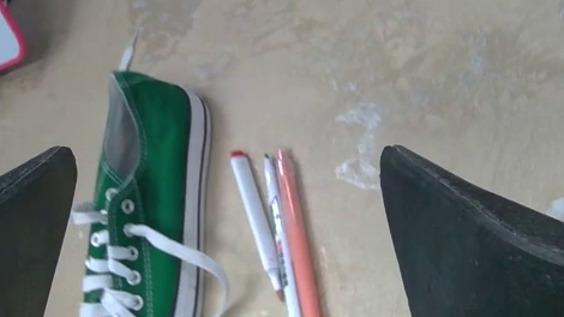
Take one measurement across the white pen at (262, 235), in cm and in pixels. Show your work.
Physical size ≈ 10.7 cm
Edges: (236, 150), (281, 295)
Size in pixels = √((281 - 236)² + (295 - 150)²) = 152 px
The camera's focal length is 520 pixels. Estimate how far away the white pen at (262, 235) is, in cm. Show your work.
Distance from the camera = focal length × physical size / size in pixels = 520 × 10.7 / 152 = 36.6 cm
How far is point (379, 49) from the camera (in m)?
0.359
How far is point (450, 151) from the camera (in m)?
0.311
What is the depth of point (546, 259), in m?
0.072
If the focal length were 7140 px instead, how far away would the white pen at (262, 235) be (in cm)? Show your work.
Distance from the camera = focal length × physical size / size in pixels = 7140 × 10.7 / 152 = 502.6 cm
